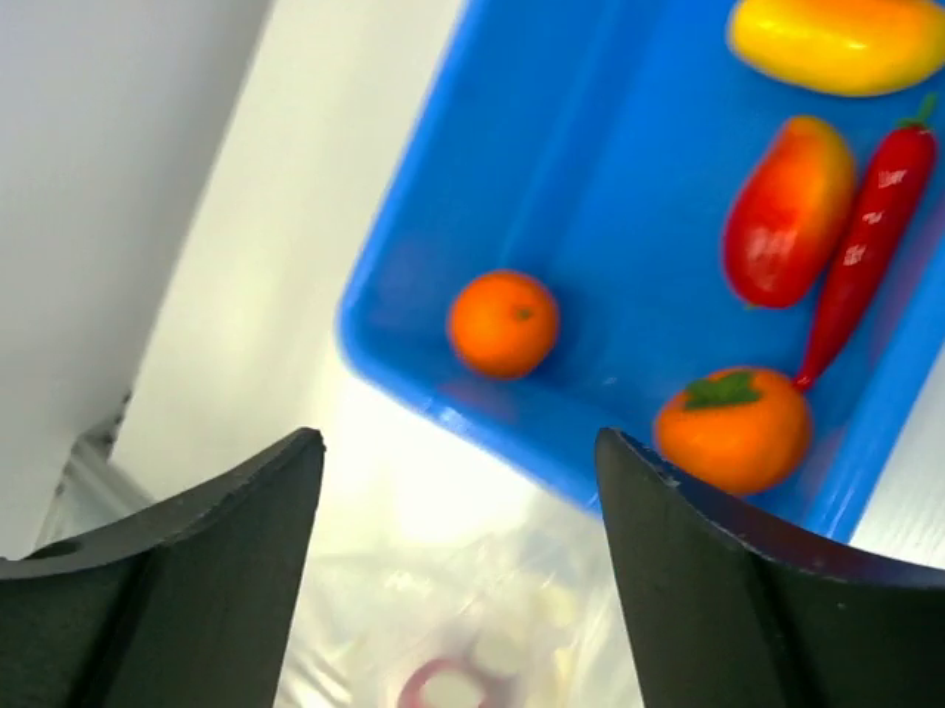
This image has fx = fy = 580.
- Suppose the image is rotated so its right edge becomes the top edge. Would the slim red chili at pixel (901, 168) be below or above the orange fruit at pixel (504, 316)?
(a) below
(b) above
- (b)
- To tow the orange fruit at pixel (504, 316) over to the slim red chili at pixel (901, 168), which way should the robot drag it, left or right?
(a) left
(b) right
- (b)
